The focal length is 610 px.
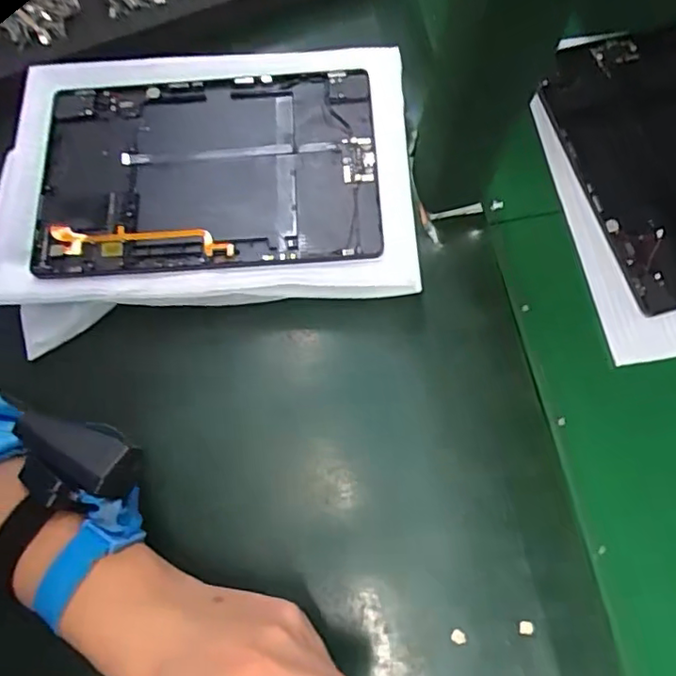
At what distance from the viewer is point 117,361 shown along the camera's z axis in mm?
429

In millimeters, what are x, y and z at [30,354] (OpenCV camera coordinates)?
(-215, 12, 424)

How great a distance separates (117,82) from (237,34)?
10.6 centimetres

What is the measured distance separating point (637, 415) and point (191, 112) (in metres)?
0.40

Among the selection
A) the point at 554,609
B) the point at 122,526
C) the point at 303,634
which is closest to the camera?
the point at 303,634

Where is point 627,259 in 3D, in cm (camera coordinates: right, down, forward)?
(21.3, -5.8, 44.5)

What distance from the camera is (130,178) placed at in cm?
44.6

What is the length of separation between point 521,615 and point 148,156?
1.332ft

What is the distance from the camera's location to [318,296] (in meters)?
0.41

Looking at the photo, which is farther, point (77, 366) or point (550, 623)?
point (77, 366)

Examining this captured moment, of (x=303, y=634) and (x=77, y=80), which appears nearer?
(x=303, y=634)

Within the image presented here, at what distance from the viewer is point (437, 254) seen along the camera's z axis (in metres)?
0.45

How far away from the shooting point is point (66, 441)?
1.114ft

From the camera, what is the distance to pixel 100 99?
472 millimetres

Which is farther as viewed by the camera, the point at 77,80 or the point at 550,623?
the point at 77,80

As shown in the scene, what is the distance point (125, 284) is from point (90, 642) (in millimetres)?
218

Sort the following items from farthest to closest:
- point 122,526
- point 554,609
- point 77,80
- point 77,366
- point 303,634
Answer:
point 77,80 → point 77,366 → point 554,609 → point 122,526 → point 303,634

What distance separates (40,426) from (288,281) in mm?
173

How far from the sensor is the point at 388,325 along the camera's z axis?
16.40 inches

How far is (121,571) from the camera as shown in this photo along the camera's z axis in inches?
12.77

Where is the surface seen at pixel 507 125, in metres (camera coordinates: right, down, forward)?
(0.101, -0.126, 0.359)

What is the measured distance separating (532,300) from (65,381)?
335 millimetres

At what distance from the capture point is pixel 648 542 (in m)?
0.39
